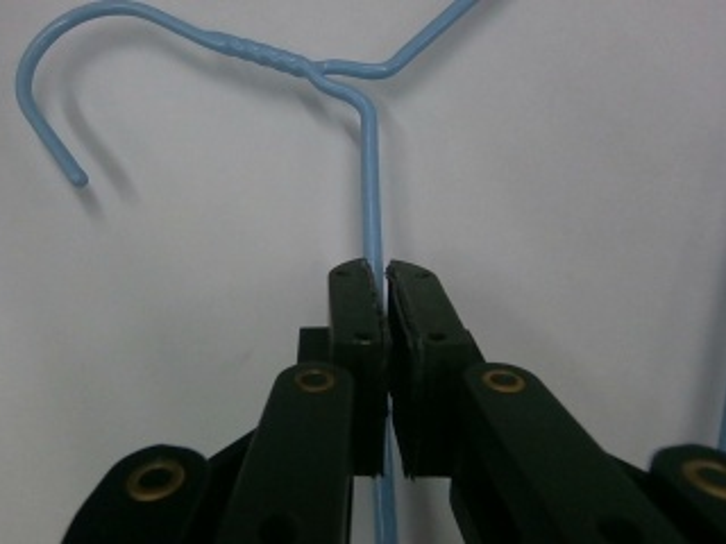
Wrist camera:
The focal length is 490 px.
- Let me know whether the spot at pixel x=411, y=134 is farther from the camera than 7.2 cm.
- Yes.
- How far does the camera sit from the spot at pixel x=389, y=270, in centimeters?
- The camera is 9.9 cm from the spot at pixel x=389, y=270.
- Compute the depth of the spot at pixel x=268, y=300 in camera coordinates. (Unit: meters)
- Roughly 0.121 m from the viewpoint.
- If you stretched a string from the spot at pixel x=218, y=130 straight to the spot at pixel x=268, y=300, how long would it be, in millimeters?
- That's roughly 53 mm.
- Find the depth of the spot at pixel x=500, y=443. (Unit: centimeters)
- About 5.8 cm from the camera.
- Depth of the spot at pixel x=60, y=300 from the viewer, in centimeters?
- The spot at pixel x=60, y=300 sits about 12.3 cm away.
